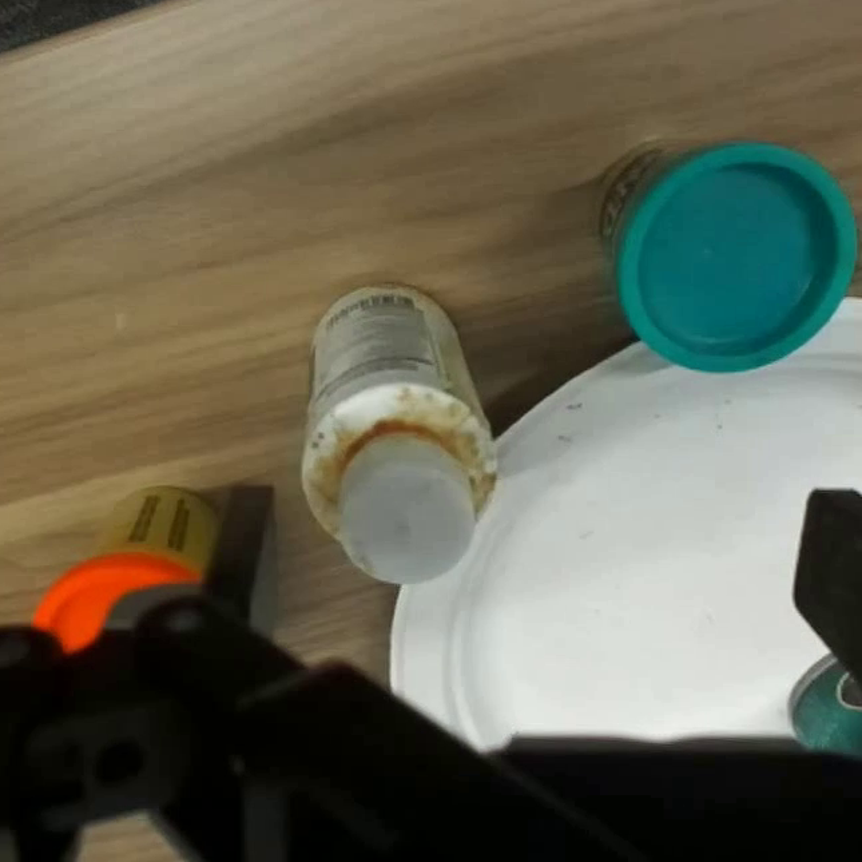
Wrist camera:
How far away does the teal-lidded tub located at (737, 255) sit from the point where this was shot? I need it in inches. 8.4
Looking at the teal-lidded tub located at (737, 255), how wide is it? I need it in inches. 2.0
